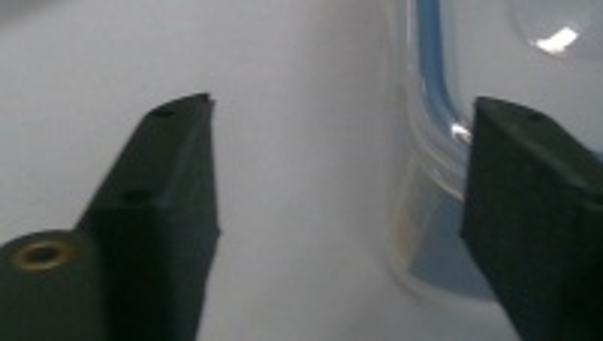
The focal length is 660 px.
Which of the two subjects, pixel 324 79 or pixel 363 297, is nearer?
pixel 363 297

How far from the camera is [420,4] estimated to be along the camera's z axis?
5.66 inches

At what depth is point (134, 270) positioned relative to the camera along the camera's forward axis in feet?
0.262

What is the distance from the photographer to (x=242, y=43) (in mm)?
218

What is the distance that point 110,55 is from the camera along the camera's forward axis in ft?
0.692

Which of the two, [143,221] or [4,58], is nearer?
[143,221]

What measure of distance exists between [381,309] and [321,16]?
109 mm

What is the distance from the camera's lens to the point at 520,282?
3.41 inches

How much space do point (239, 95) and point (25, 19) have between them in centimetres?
7.9

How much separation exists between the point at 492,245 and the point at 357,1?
0.516 feet

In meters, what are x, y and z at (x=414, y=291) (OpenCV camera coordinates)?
(0.029, 0.031, 0.169)

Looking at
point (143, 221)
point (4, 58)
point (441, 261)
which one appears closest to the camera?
point (143, 221)

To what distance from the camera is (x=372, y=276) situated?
0.171 meters

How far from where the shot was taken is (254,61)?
0.699 ft

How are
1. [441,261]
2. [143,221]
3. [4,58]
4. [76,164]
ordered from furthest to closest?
[4,58] > [76,164] > [441,261] > [143,221]

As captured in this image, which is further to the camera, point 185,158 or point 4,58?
point 4,58

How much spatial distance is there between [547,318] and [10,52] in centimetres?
18.7

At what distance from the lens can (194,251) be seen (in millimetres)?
91

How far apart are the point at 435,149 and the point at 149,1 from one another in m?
0.140

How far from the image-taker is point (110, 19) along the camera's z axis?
8.69 inches

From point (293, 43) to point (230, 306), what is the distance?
3.77 inches

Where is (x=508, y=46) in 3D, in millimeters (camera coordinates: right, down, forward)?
(47, -28, 148)

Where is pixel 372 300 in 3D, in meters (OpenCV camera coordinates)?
(0.018, 0.033, 0.167)
